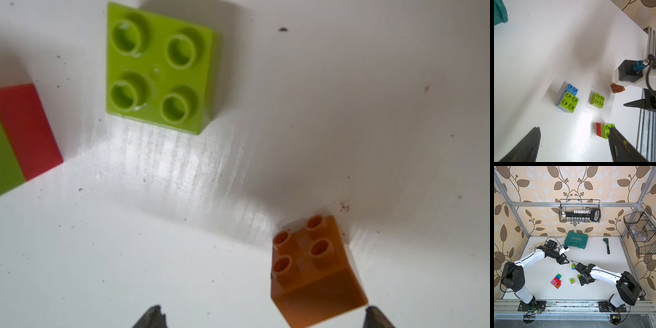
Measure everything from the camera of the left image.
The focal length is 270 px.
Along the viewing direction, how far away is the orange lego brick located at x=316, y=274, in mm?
Around 99 mm.
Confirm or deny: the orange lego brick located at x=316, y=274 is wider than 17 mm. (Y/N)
Y.
